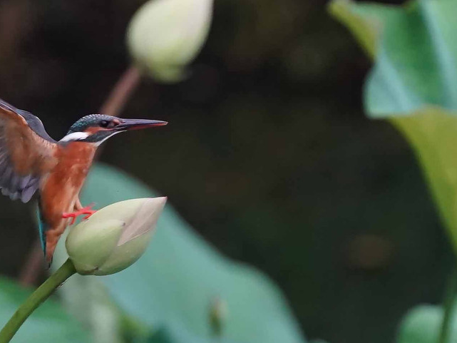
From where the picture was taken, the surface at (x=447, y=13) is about 1.26 m away.
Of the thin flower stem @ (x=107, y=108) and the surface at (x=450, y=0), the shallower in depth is the thin flower stem @ (x=107, y=108).
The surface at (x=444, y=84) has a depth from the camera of 1.22 m.
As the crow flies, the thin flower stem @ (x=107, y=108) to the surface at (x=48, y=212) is 0.40 m.
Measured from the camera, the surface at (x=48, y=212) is 0.62 m away.
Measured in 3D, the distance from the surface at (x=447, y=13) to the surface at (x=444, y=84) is 0.08 m.
